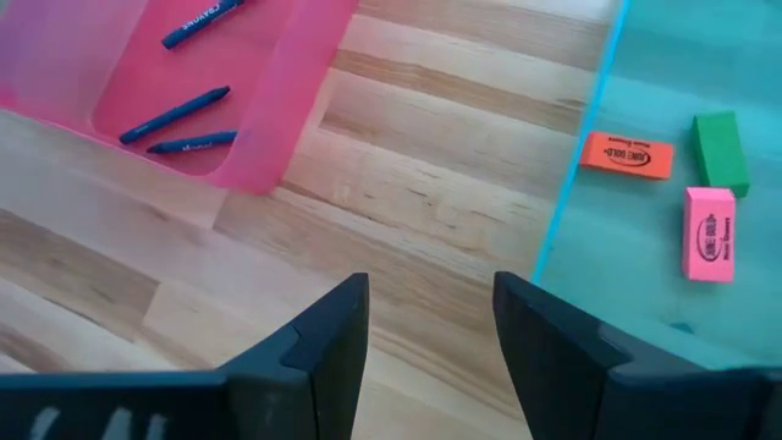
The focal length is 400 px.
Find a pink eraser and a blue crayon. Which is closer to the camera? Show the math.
Pink eraser: pixel (710, 209), depth: about 21.0 cm
Blue crayon: pixel (213, 95), depth: about 28.0 cm
Compare the depths: 21.0 < 28.0
Closer to the camera: pink eraser
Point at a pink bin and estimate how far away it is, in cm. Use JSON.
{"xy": [93, 77], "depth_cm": 29.6}
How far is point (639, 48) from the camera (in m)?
0.245
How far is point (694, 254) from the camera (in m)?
0.209
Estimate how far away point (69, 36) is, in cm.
27.4
